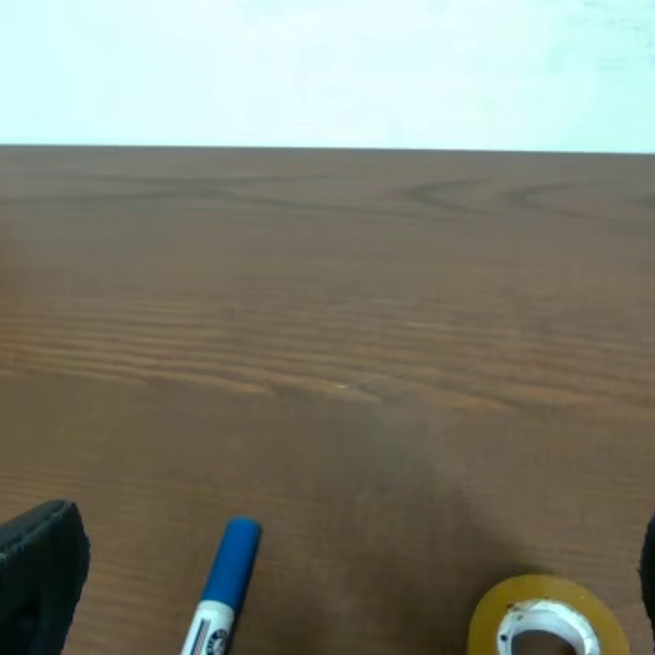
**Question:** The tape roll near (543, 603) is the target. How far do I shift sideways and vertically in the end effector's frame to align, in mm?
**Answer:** 70 millimeters right, then 116 millimeters down.

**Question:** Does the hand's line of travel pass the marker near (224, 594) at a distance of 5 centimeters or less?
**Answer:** No.

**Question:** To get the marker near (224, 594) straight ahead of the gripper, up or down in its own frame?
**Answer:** Down.

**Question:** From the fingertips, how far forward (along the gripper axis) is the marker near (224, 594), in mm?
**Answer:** Around 91 millimeters.

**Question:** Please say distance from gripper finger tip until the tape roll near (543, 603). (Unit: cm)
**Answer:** Around 15.8 centimeters.

